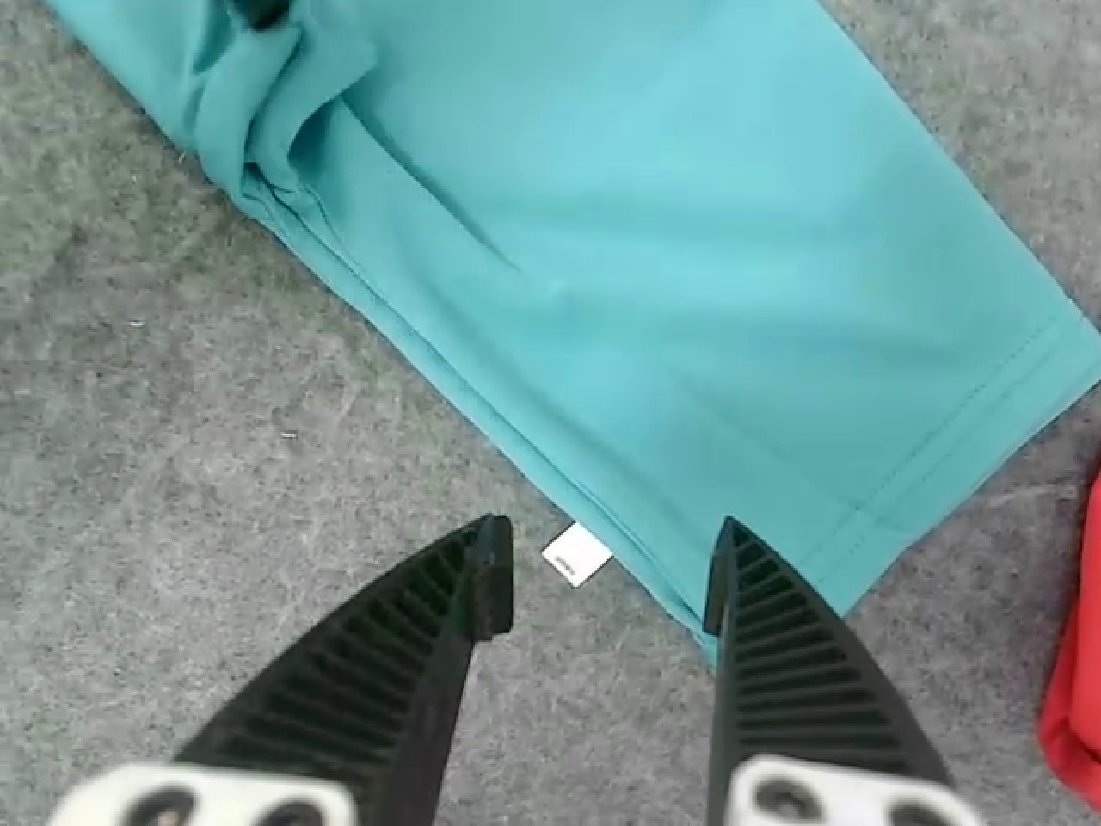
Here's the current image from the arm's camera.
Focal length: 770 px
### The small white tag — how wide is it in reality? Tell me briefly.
The width of the small white tag is 0.014 m.

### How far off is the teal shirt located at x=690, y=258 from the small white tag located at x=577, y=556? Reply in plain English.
Straight-line distance, the small white tag to the teal shirt: 0.089 m.

